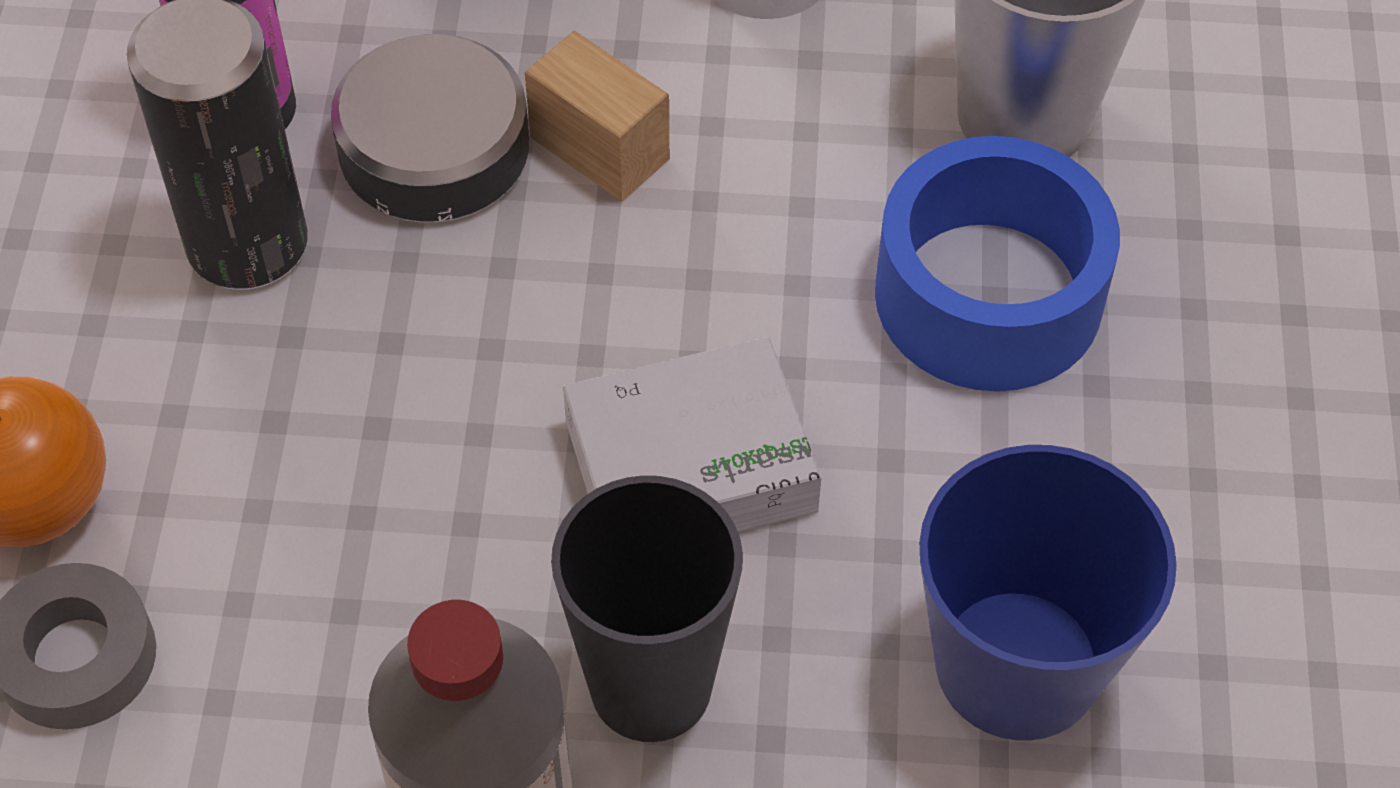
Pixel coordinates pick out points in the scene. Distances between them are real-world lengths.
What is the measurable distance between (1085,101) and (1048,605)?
22.7cm

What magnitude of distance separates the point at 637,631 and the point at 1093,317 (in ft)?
0.759

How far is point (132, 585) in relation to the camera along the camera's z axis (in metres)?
0.930

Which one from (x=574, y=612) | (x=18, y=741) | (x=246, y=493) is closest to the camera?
(x=574, y=612)

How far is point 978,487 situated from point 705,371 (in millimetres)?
139

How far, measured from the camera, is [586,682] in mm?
881

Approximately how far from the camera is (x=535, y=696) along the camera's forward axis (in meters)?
0.778

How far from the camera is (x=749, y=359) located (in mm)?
955

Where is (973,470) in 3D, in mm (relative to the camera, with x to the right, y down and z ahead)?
(100, 28, 857)

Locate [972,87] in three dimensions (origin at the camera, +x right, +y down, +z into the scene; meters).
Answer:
(0.118, -0.133, 1.015)

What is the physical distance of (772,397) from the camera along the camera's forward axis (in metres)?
0.945

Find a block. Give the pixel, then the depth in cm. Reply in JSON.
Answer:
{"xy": [598, 115], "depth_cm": 100.1}

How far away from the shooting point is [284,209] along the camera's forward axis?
97.7 cm

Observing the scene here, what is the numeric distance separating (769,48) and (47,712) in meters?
0.442

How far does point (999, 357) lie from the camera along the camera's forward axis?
96.0 cm

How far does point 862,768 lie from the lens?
889 millimetres

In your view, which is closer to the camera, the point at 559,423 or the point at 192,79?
the point at 192,79
